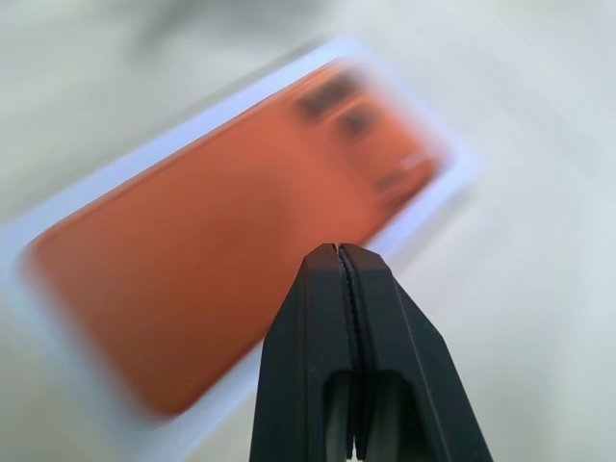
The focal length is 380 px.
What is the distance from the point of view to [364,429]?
0.064 metres

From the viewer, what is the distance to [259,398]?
5.8 centimetres

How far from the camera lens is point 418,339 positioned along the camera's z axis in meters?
0.065

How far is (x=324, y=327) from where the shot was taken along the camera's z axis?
64mm

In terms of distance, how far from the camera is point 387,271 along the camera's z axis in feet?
0.250

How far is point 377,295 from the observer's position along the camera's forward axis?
0.230 feet

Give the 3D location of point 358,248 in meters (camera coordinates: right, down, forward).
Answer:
(0.013, 0.004, 0.092)

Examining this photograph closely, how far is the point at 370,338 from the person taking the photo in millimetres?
63

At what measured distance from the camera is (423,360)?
61mm

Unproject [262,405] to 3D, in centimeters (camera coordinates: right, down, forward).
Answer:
(-0.6, 2.7, 5.7)

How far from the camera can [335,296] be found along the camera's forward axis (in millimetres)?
70

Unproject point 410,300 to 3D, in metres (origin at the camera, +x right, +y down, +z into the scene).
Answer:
(0.021, 0.014, 0.073)
